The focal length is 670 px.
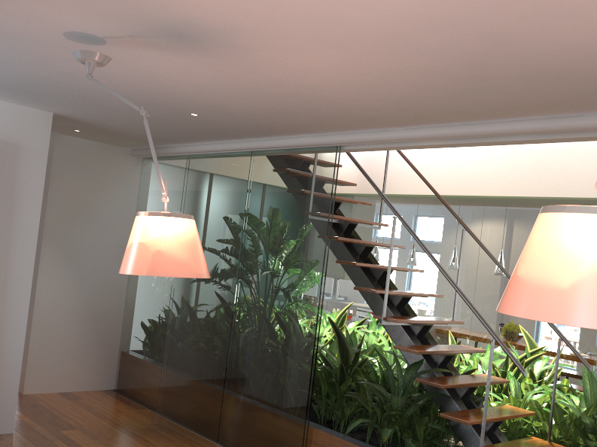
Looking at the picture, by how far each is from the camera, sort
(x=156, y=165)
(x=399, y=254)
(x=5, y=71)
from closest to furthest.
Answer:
(x=156, y=165), (x=5, y=71), (x=399, y=254)

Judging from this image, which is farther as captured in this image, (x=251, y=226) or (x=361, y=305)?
(x=361, y=305)

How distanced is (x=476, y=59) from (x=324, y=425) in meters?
3.02

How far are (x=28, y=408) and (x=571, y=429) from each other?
4.14 m

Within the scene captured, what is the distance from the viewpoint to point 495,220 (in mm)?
6366

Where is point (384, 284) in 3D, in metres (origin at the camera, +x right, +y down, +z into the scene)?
(0.63, 0.45, 4.96)

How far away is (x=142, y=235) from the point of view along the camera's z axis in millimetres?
2471

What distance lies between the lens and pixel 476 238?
190 inches

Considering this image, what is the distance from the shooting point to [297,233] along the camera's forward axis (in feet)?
15.4

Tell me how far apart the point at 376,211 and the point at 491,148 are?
158cm

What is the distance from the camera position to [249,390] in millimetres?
4893

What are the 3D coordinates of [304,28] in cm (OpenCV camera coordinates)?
(2, -70, 242)

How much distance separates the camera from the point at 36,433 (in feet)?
15.7

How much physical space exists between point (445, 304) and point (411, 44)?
4571 mm

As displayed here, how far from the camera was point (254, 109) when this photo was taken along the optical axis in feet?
12.9

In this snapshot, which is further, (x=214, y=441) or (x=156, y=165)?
(x=214, y=441)

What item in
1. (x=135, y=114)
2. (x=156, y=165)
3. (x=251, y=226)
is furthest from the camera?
(x=251, y=226)

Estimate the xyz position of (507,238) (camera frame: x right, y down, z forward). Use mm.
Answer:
(1939, 144, 6252)

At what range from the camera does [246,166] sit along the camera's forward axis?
522 cm

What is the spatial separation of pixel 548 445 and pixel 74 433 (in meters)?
3.32

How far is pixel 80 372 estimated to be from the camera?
619 centimetres

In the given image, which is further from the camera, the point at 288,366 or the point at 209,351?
the point at 209,351

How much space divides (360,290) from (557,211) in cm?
321
